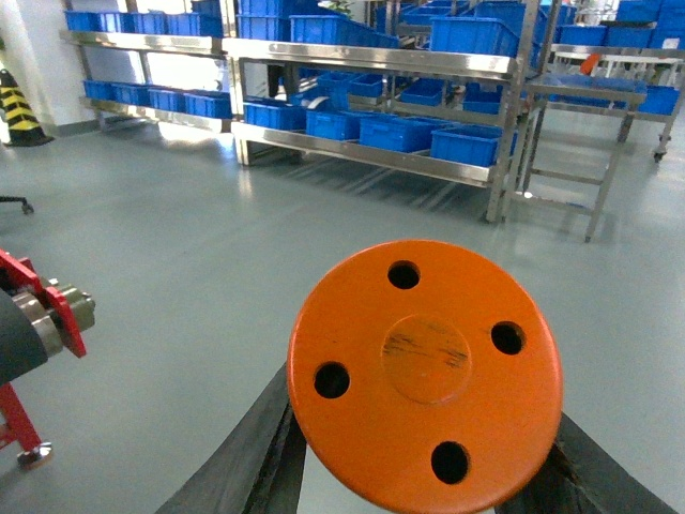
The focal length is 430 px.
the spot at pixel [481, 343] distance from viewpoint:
6.8 cm
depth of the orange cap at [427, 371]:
6.7 cm
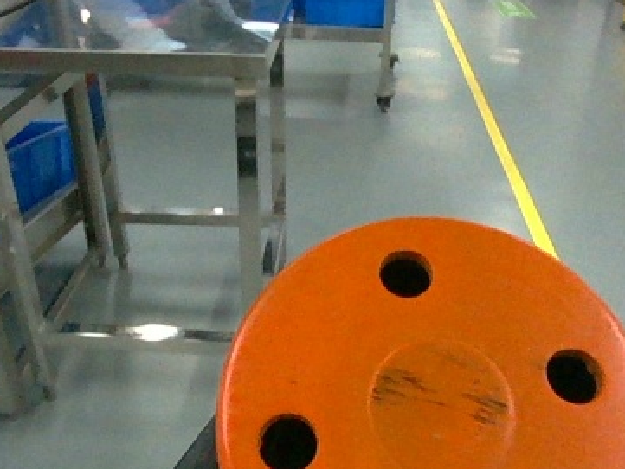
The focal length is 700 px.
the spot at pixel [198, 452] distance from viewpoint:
7.5 cm
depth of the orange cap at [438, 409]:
6.6 cm
